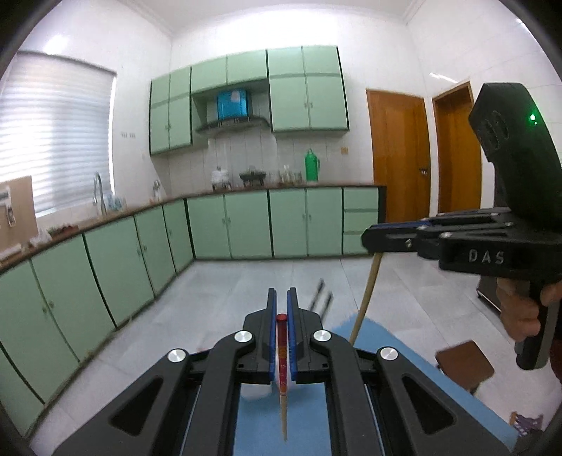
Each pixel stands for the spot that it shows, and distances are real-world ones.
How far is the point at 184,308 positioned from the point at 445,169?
10.722 feet

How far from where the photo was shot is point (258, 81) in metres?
1.822

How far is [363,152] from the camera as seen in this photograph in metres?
2.304

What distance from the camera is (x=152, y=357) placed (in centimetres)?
95.1

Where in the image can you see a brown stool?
[464, 361]

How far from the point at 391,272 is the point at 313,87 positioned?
195.3cm

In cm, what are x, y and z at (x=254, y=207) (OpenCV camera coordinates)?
(-25.5, -30.7, 210.6)

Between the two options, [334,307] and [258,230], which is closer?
[334,307]

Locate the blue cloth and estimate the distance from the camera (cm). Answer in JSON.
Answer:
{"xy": [305, 414], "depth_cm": 29.2}

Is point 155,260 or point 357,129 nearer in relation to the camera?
point 155,260

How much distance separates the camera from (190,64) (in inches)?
82.08

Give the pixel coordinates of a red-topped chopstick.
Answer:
(282, 358)

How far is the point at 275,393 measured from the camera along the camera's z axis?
1.133 ft

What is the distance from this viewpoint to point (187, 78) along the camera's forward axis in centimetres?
178.4

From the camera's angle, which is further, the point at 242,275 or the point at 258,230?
the point at 258,230

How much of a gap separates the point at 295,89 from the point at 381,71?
1.352 m

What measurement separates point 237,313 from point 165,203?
1.212 metres

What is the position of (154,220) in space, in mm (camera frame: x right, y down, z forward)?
(-1072, -154, 1603)

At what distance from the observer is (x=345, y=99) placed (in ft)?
5.772

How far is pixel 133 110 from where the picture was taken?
1676 millimetres
